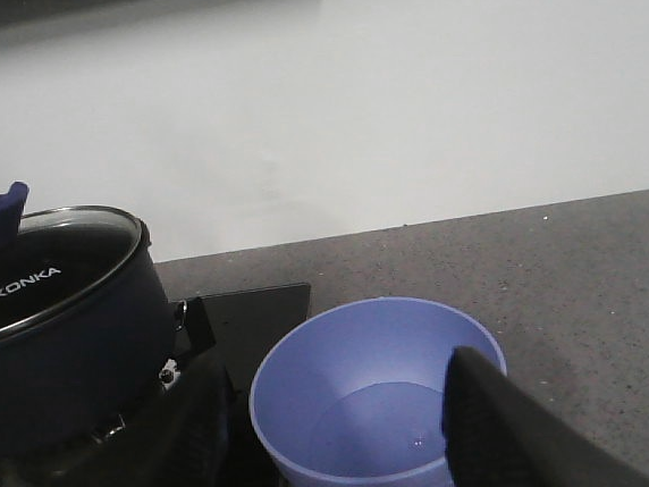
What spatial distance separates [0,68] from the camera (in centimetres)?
58.0

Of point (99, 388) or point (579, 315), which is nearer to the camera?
point (99, 388)

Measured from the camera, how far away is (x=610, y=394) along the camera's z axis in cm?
36.7

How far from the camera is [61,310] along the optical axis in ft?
1.018

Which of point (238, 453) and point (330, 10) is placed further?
point (330, 10)

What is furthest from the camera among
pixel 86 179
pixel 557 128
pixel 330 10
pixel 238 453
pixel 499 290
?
pixel 86 179

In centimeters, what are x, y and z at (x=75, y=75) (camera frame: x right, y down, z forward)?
(-25.5, -17.2, 57.9)

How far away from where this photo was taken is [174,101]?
1.921 feet

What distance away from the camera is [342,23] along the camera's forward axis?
1.767 feet

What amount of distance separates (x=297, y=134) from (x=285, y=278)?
0.155 metres

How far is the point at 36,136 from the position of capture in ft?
2.016

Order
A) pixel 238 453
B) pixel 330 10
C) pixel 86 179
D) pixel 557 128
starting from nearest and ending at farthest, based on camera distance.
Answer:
pixel 238 453, pixel 330 10, pixel 557 128, pixel 86 179

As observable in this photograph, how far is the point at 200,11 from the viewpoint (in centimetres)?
54.2

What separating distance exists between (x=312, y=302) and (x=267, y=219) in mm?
150

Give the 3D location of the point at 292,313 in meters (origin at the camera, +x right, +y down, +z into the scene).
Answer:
(-0.030, 0.066, 0.523)

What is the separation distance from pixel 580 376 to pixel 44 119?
1.870 feet

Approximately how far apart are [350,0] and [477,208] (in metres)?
0.263

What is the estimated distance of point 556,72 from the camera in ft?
1.801

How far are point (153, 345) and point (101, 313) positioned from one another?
52mm

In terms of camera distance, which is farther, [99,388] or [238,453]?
[238,453]

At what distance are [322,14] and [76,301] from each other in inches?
14.25

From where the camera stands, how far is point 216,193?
63.7 cm

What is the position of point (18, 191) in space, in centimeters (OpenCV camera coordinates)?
(-19.5, -3.3, 36.2)
